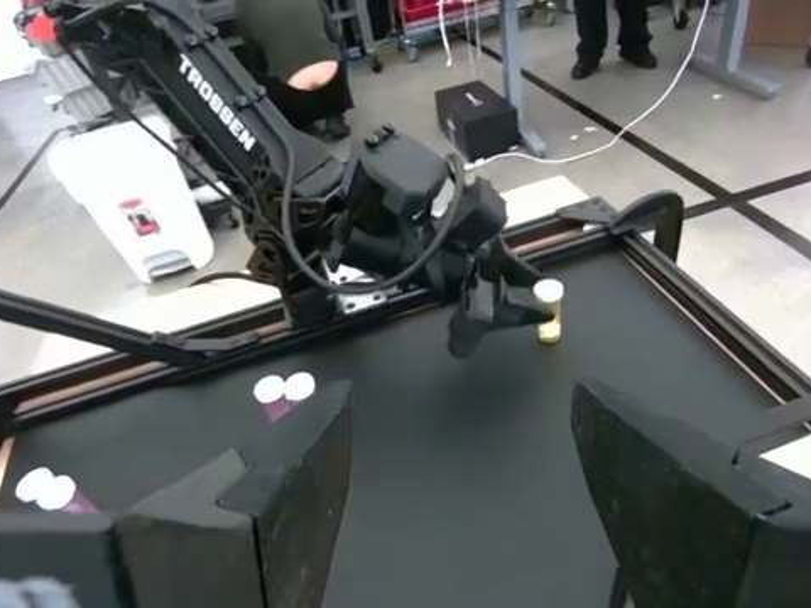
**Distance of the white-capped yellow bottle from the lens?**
Estimated at 52.7 centimetres.

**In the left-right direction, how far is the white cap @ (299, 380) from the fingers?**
Approximately 10.8 centimetres to the left.

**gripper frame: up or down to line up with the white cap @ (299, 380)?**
It's down in the gripper's frame.

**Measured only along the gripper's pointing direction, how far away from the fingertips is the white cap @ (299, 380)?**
33.1 centimetres in the pointing direction.

